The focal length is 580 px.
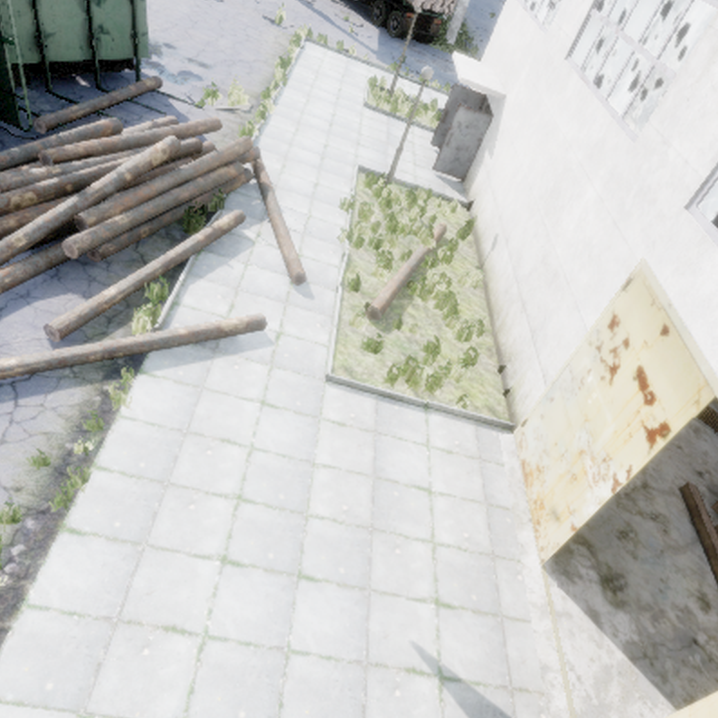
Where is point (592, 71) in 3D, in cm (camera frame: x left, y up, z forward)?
(-890, 1078, 2286)

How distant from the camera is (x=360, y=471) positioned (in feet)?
30.3

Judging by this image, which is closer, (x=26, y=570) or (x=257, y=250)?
(x=26, y=570)

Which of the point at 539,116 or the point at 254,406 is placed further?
the point at 539,116

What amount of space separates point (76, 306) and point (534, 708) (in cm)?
909

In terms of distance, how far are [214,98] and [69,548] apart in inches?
601

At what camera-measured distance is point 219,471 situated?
8.42 metres

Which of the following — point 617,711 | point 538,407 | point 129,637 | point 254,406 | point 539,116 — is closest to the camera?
point 129,637

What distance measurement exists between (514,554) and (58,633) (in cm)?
638

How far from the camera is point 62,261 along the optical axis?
34.8ft

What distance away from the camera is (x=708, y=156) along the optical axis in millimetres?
7920

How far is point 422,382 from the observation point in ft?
37.6

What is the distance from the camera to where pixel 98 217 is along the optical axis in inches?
435

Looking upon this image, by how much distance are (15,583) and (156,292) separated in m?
5.64

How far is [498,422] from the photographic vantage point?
1108 centimetres

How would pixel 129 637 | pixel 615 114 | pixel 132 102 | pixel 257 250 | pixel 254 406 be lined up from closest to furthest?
pixel 129 637 → pixel 254 406 → pixel 615 114 → pixel 257 250 → pixel 132 102

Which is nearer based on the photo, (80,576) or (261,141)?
(80,576)

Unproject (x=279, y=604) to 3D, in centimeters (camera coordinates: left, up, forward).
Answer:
(101, -315, 714)

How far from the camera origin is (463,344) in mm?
12964

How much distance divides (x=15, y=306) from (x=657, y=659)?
11408mm

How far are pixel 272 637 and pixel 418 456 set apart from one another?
4.10m

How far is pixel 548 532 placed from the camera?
879 cm

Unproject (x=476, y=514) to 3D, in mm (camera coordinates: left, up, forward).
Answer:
(-1946, -2592, 9285)
